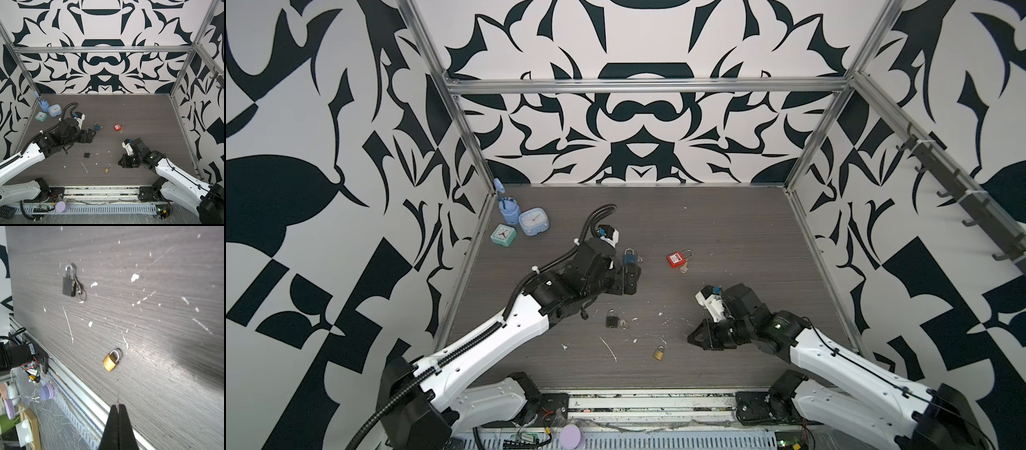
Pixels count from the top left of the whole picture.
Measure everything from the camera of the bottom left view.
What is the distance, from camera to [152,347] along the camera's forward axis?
14.9cm

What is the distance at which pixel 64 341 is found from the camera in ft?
0.97

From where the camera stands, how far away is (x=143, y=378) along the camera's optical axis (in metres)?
0.16

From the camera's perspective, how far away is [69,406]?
30.7cm

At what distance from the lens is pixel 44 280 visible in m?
0.32

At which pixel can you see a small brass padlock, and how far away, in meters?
(110,361), 0.188 meters

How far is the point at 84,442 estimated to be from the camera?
28.3 centimetres

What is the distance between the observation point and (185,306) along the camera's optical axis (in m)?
0.12

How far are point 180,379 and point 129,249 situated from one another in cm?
15.4

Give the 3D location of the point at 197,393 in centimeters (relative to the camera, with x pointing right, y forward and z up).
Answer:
(8.6, 12.2, -5.2)

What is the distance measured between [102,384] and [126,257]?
0.610 feet

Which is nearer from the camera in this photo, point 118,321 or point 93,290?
point 118,321

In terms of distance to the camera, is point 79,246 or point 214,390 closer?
point 214,390

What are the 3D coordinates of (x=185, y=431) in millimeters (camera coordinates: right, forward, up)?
(82, 135, -98)

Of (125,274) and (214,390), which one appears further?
(125,274)

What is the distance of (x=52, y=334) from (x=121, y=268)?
0.25m

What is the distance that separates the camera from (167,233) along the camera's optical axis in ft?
0.40

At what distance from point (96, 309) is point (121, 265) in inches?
2.85

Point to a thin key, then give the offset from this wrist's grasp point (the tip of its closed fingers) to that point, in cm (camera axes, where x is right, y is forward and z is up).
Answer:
[117,392], offset (0.5, 10.5, -3.0)
